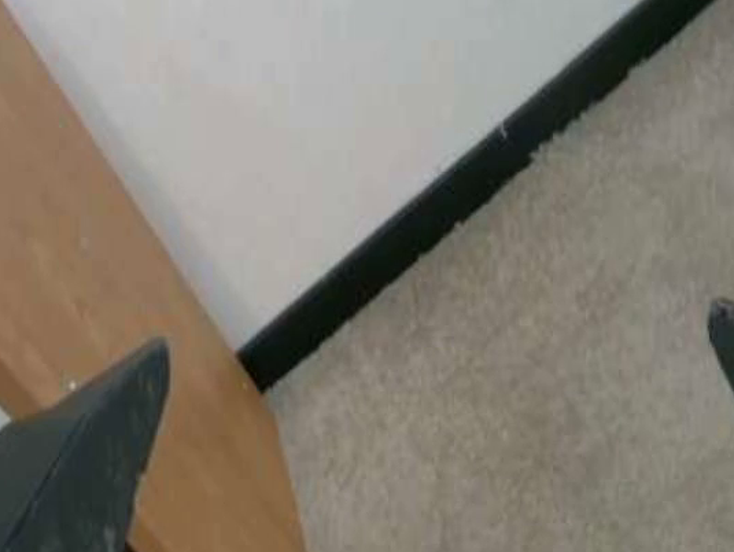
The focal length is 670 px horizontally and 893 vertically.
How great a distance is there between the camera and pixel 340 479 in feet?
2.150

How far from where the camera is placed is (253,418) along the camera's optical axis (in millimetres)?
674

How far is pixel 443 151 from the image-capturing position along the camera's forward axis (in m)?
0.806

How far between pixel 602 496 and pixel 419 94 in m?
0.402

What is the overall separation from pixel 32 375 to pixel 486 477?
14.75 inches

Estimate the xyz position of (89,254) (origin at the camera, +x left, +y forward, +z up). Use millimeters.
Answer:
(196, 479, 11)

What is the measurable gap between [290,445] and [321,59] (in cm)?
31.0

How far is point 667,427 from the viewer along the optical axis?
0.524 meters

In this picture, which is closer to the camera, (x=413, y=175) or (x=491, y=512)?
(x=491, y=512)

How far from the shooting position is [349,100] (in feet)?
2.434

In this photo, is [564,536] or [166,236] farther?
[166,236]

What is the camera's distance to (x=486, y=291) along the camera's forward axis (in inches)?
27.95

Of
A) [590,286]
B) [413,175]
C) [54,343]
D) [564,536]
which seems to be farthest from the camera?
[413,175]

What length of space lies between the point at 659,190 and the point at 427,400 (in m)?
0.289

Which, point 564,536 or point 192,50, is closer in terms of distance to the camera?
point 564,536

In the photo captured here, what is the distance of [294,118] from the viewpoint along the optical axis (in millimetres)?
727

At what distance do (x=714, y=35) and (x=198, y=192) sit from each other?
2.014ft

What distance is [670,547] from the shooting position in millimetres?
471

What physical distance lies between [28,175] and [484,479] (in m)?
0.396

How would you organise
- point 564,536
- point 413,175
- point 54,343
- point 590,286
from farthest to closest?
1. point 413,175
2. point 590,286
3. point 564,536
4. point 54,343

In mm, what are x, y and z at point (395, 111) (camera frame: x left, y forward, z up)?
(-34, 767, 141)

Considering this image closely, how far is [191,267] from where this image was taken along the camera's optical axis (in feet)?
2.422

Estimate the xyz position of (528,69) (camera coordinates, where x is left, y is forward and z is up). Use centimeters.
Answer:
(-19.8, 80.9, 19.0)
